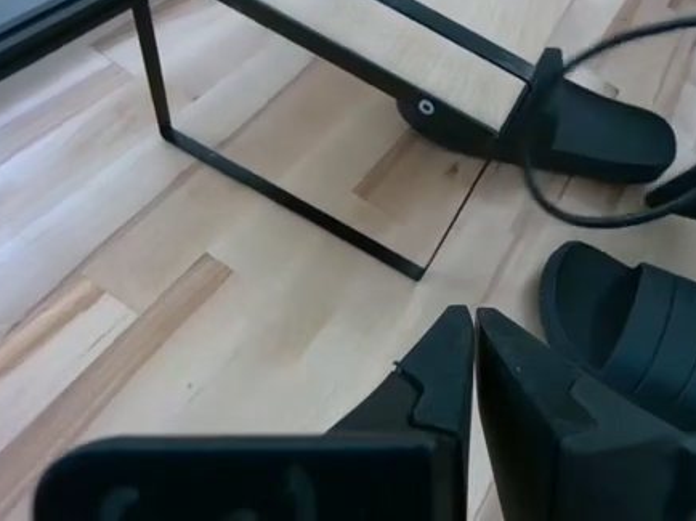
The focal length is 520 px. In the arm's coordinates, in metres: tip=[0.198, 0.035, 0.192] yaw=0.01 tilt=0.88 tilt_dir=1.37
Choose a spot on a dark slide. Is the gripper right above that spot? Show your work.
Dark slide: at (643, 326)
Where the gripper would land: (358, 448)
Offset right in the picture ≈ 0.171 m
Offset up in the picture ≈ 0.071 m
Picture right, in the arm's axes = (cos(yaw), sin(yaw)) = (cos(0.01), sin(0.01)) = (1.000, 0.010)
Picture up, in the arm's axes = (-sin(yaw), cos(yaw)) = (-0.010, 1.000)
Move = offset right · picture right + offset up · picture up = 0.171 · (1.000, 0.010) + 0.071 · (-0.010, 1.000) = (0.170, 0.073) m
Goal = tip + move = (0.198, 0.035) + (0.170, 0.073) = (0.368, 0.108) m
Length of the move = √(0.170² + 0.073²) = 0.185 m
Lined up (within 0.02 m)? 0.185 ≥ 0.02, so no
